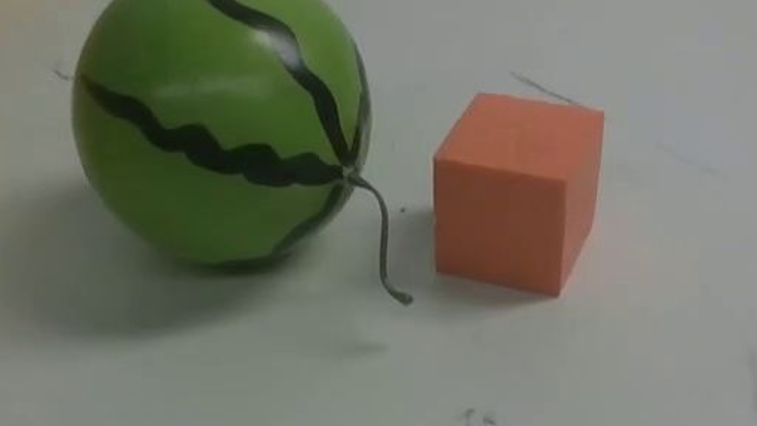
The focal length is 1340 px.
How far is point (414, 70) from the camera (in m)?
0.44
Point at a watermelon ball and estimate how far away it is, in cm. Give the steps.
Location: (223, 98)
Endpoints: (73, 112), (368, 112)
Size in pixels = 368 - 73 = 295 px
Real size ≈ 7.3 cm
Distance from the camera = focal length × real size / size in pixels = 1340 × 7.3 / 295 = 33.2 cm
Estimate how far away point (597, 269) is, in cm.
35.6
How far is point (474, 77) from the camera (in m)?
0.43
